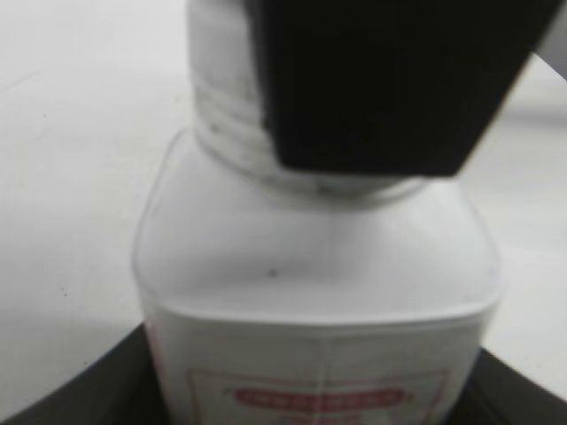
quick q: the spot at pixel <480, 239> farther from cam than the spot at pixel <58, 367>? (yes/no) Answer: Yes
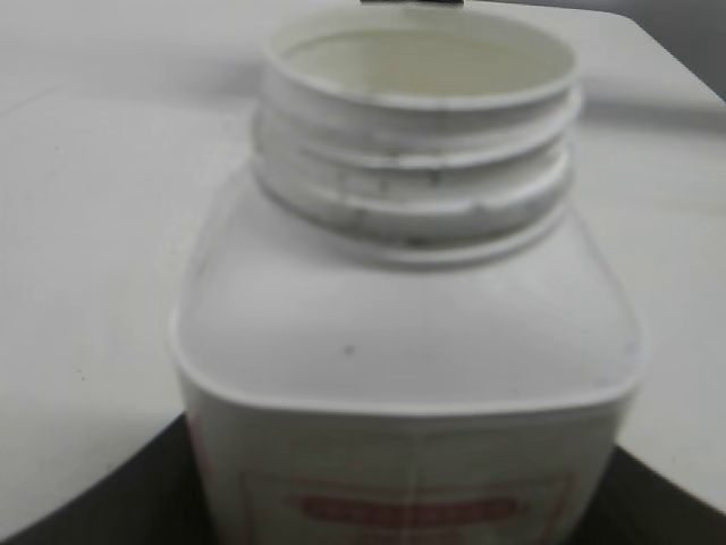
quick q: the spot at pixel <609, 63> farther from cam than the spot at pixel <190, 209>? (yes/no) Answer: Yes
